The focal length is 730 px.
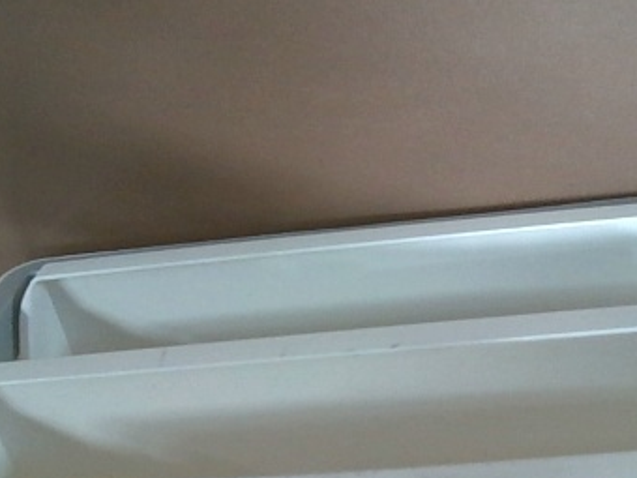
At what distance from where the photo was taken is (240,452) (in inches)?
8.97

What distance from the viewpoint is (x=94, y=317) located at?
11.43 inches

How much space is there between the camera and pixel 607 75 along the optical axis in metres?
0.260

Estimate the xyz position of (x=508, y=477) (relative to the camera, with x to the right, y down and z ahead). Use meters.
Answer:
(0.040, 0.050, 0.149)

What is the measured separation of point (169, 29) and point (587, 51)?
0.475 feet

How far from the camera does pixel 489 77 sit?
10.32 inches

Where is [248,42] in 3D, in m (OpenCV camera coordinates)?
(-0.025, -0.068, 0.260)

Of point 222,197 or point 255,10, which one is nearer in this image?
point 255,10

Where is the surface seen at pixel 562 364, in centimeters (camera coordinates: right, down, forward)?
(7.2, 3.7, 21.2)

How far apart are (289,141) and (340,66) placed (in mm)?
34

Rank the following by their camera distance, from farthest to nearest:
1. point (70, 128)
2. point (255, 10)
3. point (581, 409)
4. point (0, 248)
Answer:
point (0, 248), point (70, 128), point (255, 10), point (581, 409)

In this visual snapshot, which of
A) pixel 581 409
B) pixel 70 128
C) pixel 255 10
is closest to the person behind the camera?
pixel 581 409

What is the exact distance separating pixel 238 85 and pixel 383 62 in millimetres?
52

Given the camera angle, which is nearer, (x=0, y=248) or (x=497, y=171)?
(x=497, y=171)

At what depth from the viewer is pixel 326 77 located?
0.265 m

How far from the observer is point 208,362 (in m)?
0.219

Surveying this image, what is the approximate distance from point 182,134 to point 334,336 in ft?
0.344

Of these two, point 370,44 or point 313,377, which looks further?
point 370,44

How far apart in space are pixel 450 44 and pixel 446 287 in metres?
0.088

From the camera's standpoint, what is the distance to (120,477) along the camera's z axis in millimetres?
233

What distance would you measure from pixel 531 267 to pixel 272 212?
0.334ft

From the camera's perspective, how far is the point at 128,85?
0.884 ft

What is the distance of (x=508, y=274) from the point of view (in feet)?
0.892
